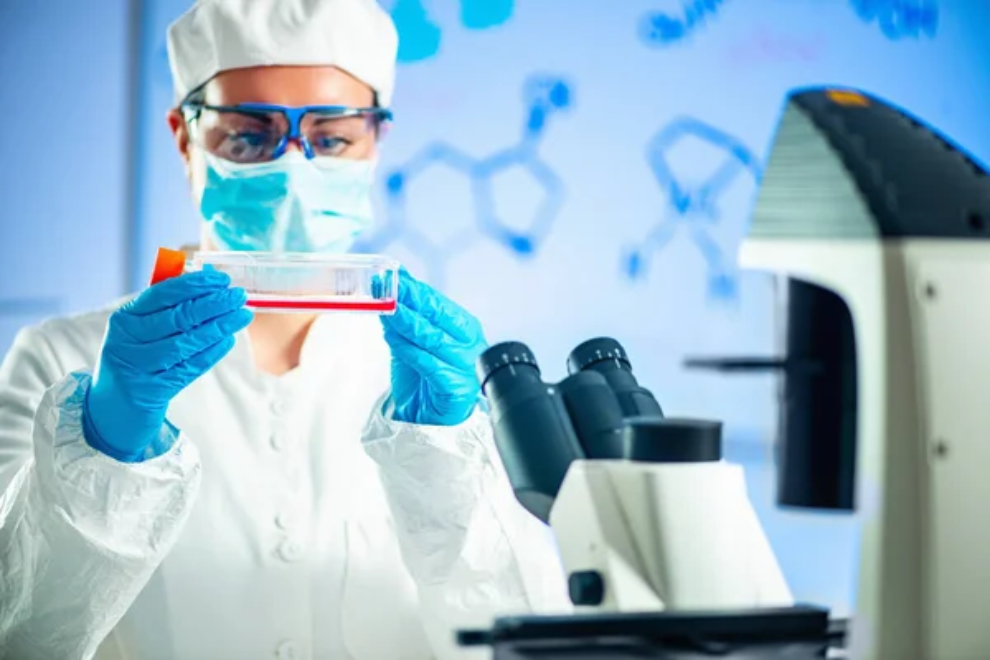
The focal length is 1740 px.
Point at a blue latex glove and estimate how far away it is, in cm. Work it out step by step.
Location: (159, 357)
Endpoints: (91, 446), (223, 273)
Size in the image = √((223 − 91)² + (446 − 273)²) = 218 px
Physical size ≈ 14.0 cm
Distance = focal length × physical size / size in the image = 1740 × 14.0 / 218 = 111.7 cm
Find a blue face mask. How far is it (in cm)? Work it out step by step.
Location: (287, 203)
Endpoints: (200, 205), (370, 202)
Size in the image = √((370 − 200)² + (205 − 202)²) = 170 px
Physical size ≈ 13.2 cm
Distance = focal length × physical size / size in the image = 1740 × 13.2 / 170 = 135.1 cm
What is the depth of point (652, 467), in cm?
84.5
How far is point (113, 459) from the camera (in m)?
1.134
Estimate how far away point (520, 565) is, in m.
1.250
